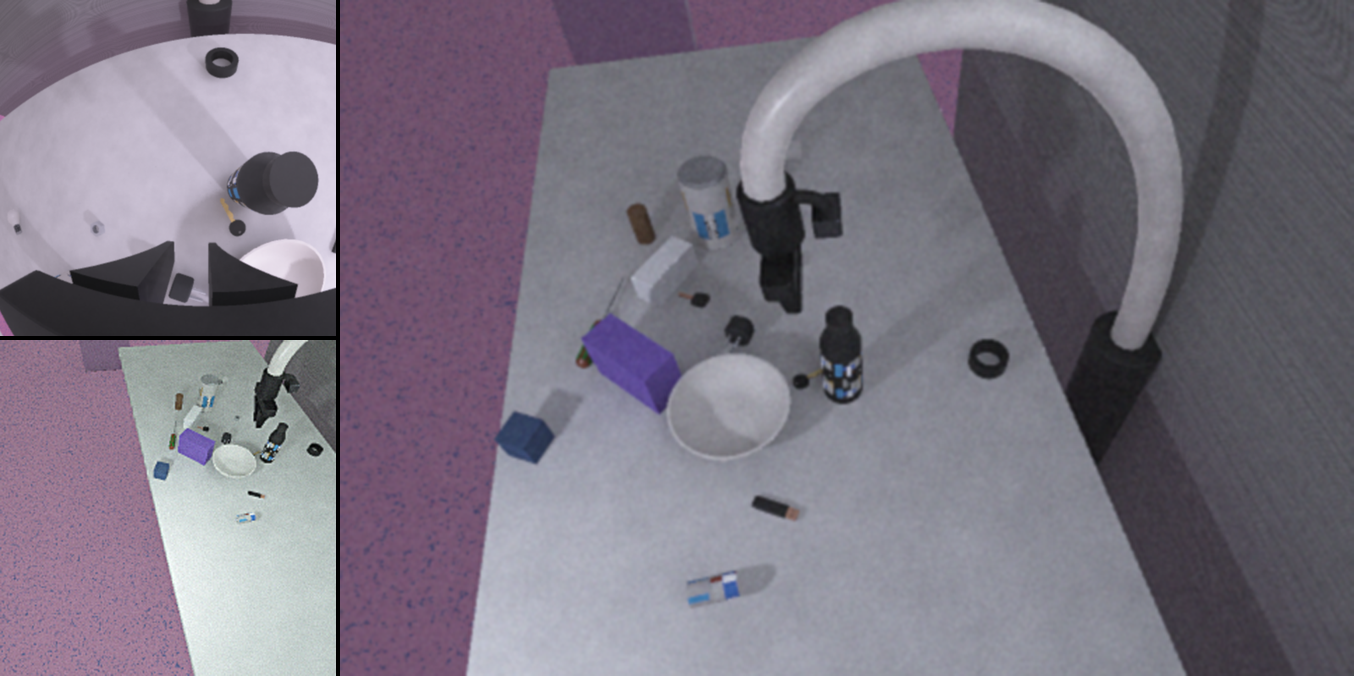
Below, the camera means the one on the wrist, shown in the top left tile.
How far from the camera would you say the bottle at column 278, row 182 is in centimeters?
Answer:
roughly 7.9 centimeters
Estimate the true distance between the point at column 326, row 254 and the bulb at column 15, row 221. I need it in centimeters.
Answer:
roughly 55.7 centimeters
Distance of the charger at column 183, row 289 relative to the point at column 251, row 73 in centimeters?
Answer:
roughly 30.8 centimeters
Tell me by how much the nut at column 95, row 230 is farther from the camera than the key at column 235, row 223. I need it in centimeters.
Answer:
roughly 4.1 centimeters
How far is the bulb at column 15, row 221 from me, looking through this camera in centimeters?
Answer:
roughly 27.9 centimeters
How far from the camera would you say the charger at column 183, row 289 is in centimeters?
Answer:
roughly 18.1 centimeters
Tell me the distance from the viewpoint to the point at column 178, row 265. I need it in centimeters.
Answer:
roughly 21.9 centimeters
So how far away from us is the point at column 251, row 73 in this picture in centimeters?
Answer:
roughly 23.0 centimeters
